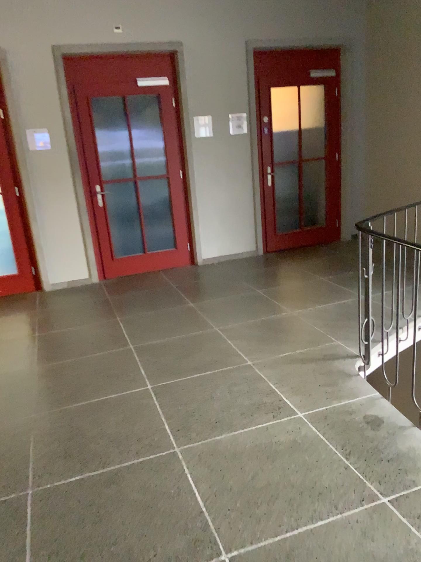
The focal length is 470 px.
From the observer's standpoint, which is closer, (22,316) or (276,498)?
(276,498)

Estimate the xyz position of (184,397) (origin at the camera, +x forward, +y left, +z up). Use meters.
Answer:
(2.76, 0.15, -0.72)

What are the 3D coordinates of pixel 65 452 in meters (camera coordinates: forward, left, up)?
(2.33, 0.72, -0.89)

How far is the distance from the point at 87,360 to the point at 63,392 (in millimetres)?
457

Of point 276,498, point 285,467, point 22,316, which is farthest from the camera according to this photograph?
point 22,316

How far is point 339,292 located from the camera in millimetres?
4328

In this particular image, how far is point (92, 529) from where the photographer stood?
1854mm

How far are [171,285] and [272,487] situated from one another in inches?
122

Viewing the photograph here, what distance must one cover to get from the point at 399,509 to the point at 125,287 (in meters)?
3.63

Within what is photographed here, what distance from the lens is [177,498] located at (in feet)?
6.48

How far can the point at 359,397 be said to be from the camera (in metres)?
2.60

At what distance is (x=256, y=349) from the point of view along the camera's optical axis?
10.8 ft

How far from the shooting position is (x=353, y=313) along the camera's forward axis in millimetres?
3807

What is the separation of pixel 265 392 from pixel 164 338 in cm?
113

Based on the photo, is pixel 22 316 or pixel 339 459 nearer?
pixel 339 459

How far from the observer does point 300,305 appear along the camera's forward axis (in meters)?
4.07

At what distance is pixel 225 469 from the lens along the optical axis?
212 cm

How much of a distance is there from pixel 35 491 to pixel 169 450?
24.6 inches

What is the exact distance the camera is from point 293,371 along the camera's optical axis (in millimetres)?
2951

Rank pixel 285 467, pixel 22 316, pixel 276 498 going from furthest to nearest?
pixel 22 316 → pixel 285 467 → pixel 276 498

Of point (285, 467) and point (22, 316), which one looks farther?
point (22, 316)

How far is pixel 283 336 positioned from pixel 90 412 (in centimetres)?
151

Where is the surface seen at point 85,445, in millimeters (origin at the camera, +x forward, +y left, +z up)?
(2373, 631, -868)
